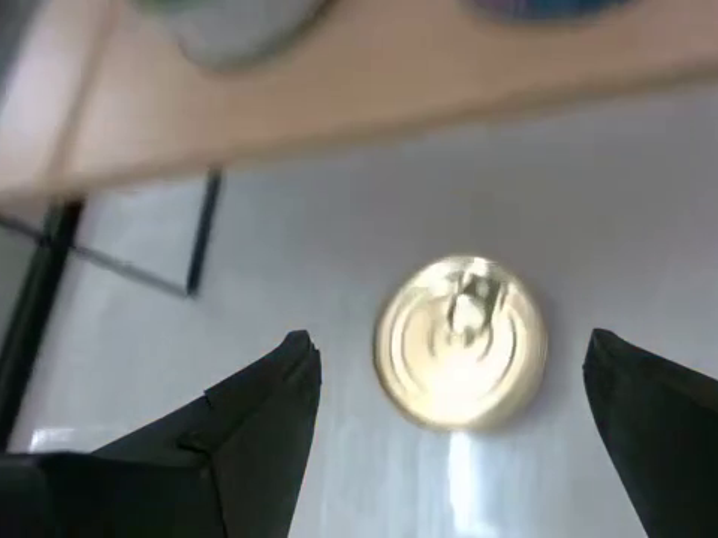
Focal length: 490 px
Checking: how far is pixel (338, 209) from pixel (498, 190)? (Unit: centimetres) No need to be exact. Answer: Around 11cm
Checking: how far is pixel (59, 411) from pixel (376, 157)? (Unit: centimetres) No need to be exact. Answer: Around 31cm
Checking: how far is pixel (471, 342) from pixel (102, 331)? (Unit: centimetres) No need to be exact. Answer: Around 30cm
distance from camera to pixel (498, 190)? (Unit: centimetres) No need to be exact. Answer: Around 30cm
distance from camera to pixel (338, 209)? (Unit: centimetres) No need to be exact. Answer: Around 35cm
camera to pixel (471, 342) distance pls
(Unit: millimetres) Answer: Around 271mm
